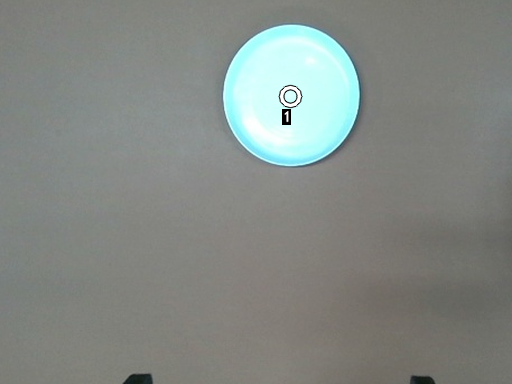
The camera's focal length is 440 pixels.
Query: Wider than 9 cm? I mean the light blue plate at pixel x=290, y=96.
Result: yes
